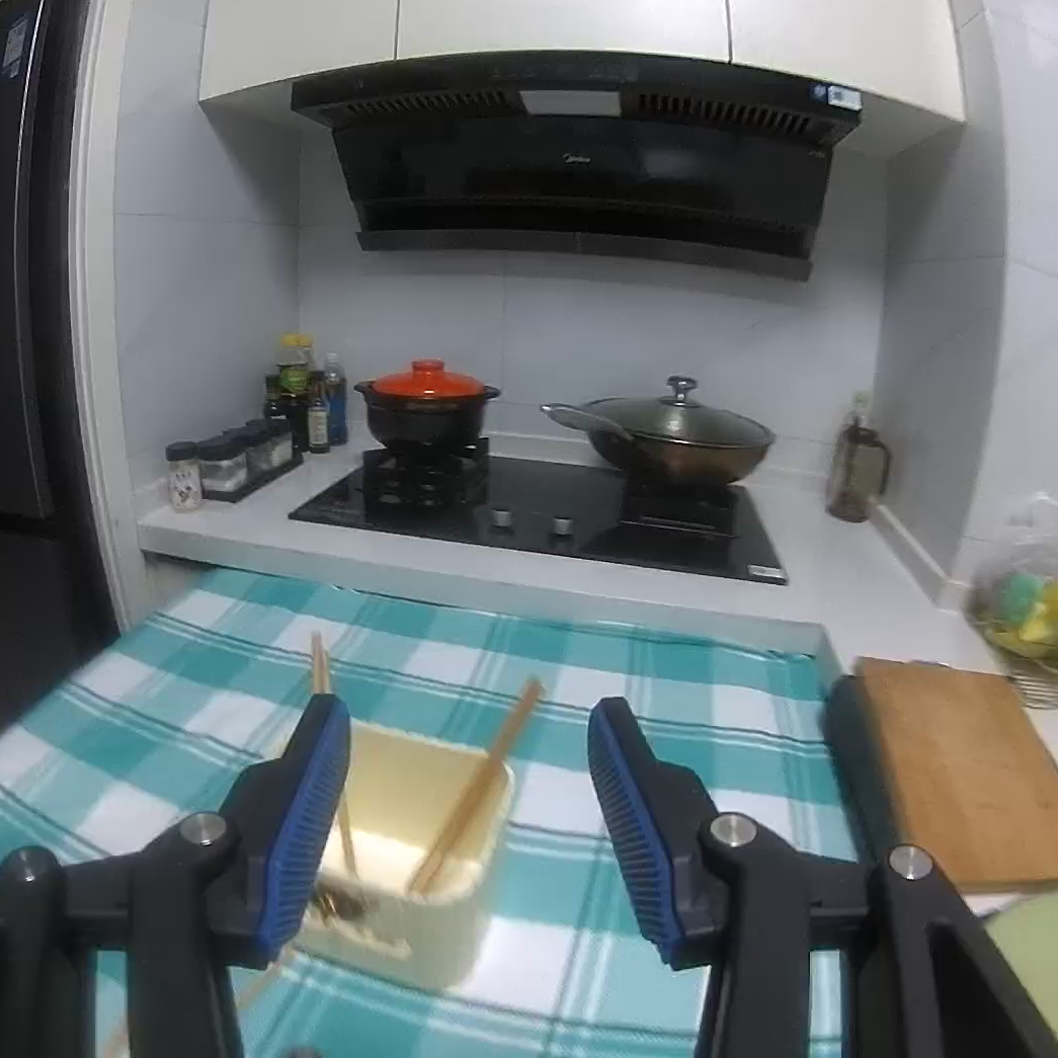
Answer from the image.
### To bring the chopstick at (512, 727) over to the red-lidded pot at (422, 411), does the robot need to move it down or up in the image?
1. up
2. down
1. up

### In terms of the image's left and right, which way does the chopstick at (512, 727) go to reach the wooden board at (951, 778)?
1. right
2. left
1. right

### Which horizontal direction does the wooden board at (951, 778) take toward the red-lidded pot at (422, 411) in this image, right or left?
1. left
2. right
1. left

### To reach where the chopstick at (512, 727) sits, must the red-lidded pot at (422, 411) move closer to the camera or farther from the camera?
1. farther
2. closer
2. closer

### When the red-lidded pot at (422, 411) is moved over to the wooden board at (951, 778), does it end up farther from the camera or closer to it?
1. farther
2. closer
2. closer

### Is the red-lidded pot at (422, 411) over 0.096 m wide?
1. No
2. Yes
2. Yes

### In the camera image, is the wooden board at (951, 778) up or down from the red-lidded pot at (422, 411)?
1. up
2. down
2. down

